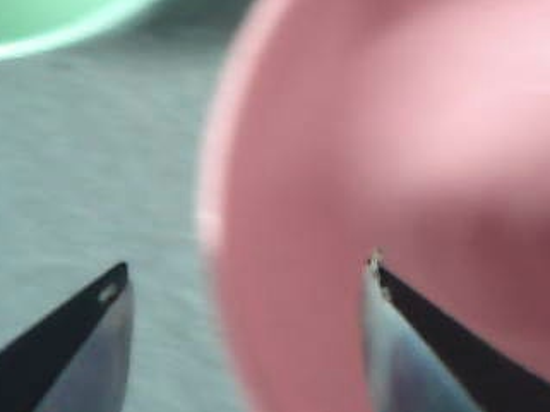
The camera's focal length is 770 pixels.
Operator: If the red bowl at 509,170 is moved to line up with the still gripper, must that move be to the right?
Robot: No.
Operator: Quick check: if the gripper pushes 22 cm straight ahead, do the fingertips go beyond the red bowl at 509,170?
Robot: Yes.
